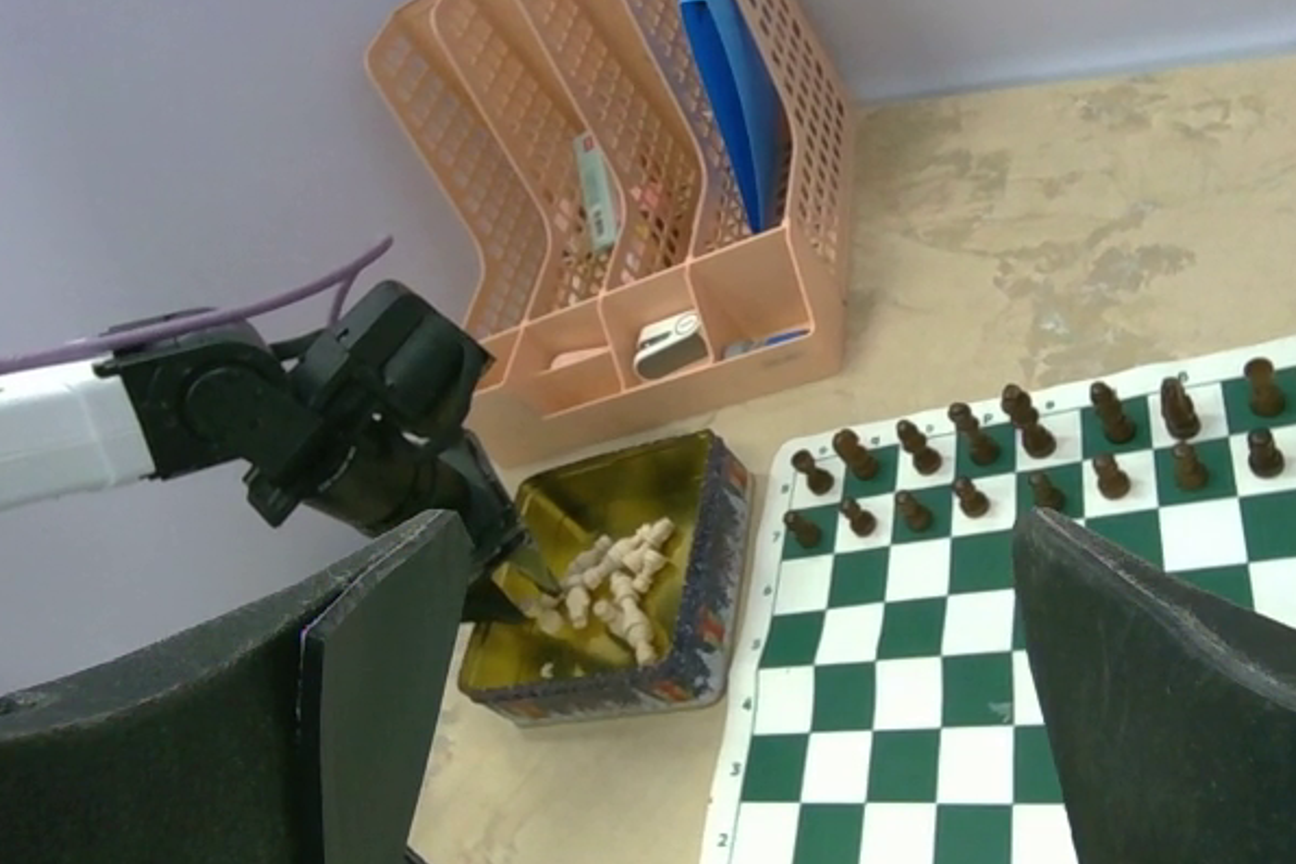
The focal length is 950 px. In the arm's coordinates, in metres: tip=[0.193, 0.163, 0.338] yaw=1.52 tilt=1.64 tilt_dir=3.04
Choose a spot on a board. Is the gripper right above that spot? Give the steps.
Board: pixel (887, 797)
Where the gripper would land: below the image
Offset right in the image ≈ -0.113 m
Offset up in the image ≈ 0.095 m
Image right, in the arm's axes = (cos(yaw), sin(yaw)) = (cos(1.52), sin(1.52)) = (0.051, 0.999)
Image up, in the arm's axes = (-sin(yaw), cos(yaw)) = (-0.999, 0.051)
Move = offset right × image right + offset up × image up = -0.113 × (0.051, 0.999) + 0.095 × (-0.999, 0.051) = (-0.101, -0.108) m
New position = tip + move = (0.193, 0.163) + (-0.101, -0.108) = (0.092, 0.055) m
Distance to move = √((-0.101)² + (-0.108)²) = 0.148 m
Lined up (within 0.02 m)? 0.148 ≥ 0.02, so no
